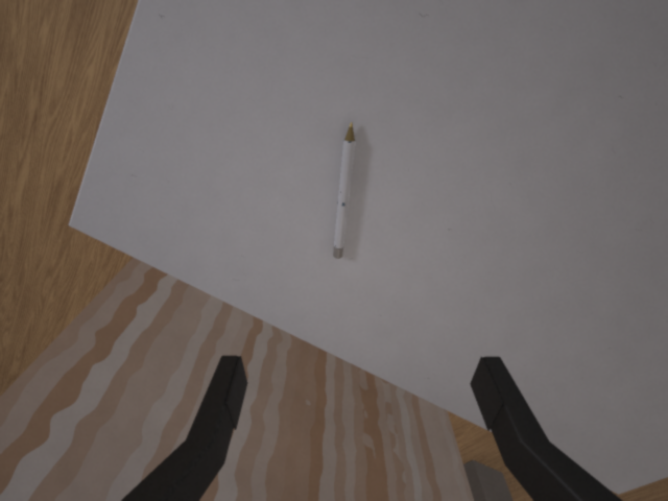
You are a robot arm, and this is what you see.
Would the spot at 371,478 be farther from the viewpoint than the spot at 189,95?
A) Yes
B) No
A
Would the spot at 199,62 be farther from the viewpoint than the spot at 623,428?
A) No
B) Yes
A
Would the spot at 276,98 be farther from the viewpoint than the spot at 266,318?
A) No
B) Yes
A
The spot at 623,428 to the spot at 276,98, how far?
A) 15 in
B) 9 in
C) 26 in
C
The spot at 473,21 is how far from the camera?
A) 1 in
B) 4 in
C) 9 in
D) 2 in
C
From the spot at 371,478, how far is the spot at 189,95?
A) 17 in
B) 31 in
B
